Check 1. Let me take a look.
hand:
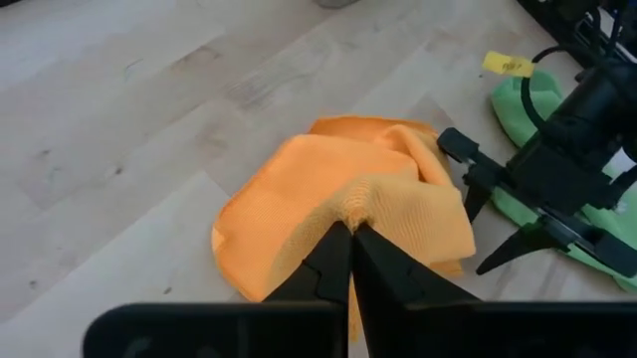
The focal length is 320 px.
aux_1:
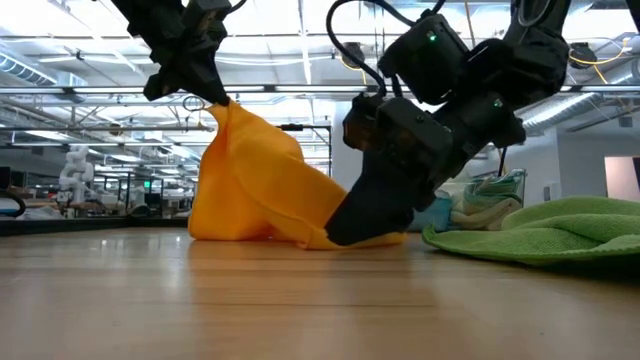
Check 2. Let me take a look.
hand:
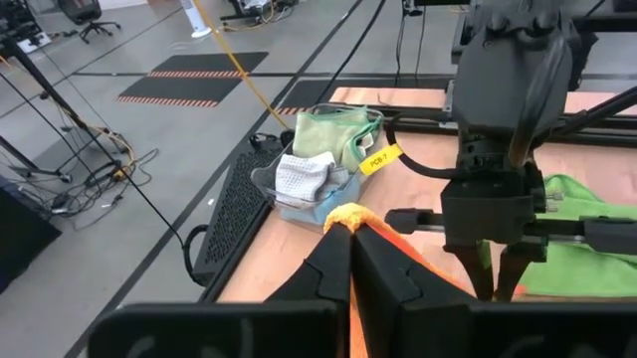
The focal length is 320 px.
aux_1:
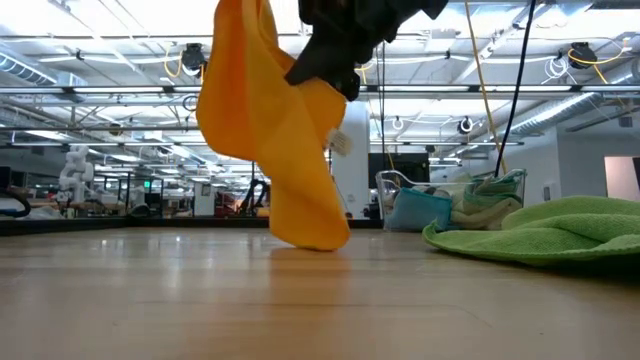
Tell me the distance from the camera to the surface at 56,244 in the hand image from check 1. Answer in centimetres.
22.2 cm

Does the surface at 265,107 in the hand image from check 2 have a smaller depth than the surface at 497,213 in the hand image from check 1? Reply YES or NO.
NO

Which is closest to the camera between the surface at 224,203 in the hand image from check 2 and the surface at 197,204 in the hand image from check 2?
the surface at 224,203 in the hand image from check 2

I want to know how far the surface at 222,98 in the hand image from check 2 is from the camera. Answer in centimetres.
283.9 cm

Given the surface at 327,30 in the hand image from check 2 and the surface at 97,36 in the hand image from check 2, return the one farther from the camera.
the surface at 97,36 in the hand image from check 2

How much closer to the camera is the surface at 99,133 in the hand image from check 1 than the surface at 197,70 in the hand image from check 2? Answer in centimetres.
313.3 cm

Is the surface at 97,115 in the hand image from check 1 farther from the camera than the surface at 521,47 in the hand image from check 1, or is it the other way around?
the surface at 521,47 in the hand image from check 1

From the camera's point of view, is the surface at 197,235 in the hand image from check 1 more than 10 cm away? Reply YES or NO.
YES

